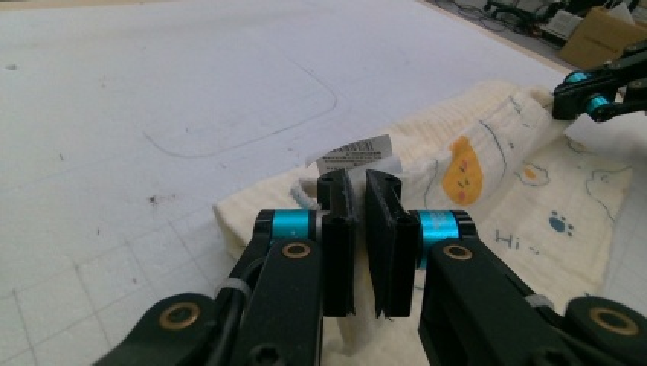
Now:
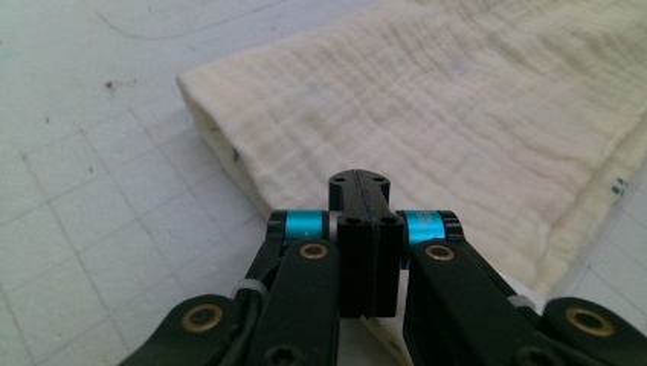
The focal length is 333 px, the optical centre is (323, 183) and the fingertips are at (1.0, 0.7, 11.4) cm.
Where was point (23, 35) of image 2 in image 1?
[82, 153]
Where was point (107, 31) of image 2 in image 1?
[152, 149]
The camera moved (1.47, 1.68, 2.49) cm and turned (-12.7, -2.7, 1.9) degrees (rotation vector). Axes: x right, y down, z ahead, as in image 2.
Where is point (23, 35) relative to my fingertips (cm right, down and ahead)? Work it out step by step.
Same point in image 1: (82, 153)
Lens distortion: small
With the camera's turn undone = (82, 153) rotated by (12.7, 2.7, -1.9) degrees = (94, 86)
Disparity in x = 94 - 23 = 71 px
Pixels from centre = 94 - 323 = -229 px
Depth = (focal length * move right - pixels from centre * move ahead) / disparity = (333 * 1.47 - (-229) * 2.49) / 71 = (489.51 - (-570.21)) / 71 = 1059.72 / 71 = 14.9 cm
Right of the camera ~ -13.6 cm
Down from the camera ~ -6.7 cm
Offset = (right, down, depth) - fingertips = (-13.6, -6.7, 14.9) - (1.0, 0.7, 11.4) = (-14.6, -7.4, 3.5) cm
Between the fingers? no
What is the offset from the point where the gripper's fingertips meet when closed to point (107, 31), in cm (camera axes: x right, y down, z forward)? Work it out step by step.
Same point in image 1: (152, 149)
Lens distortion: small
With the camera's turn undone = (152, 149) rotated by (12.7, 2.7, -1.9) degrees = (162, 79)
Disparity in x = 162 - 107 = 55 px
Pixels from centre = 162 - 323 = -161 px
Depth = (focal length * move right - pixels from centre * move ahead) / disparity = (333 * 1.47 - (-161) * 2.49) / 55 = (489.51 - (-400.89)) / 55 = 890.4 / 55 = 16.2 cm
Right of the camera ~ -10.7 cm
Down from the camera ~ -7.5 cm
Offset = (right, down, depth) - fingertips = (-10.7, -7.5, 16.2) - (1.0, 0.7, 11.4) = (-11.7, -8.2, 4.8) cm
Between the fingers? no
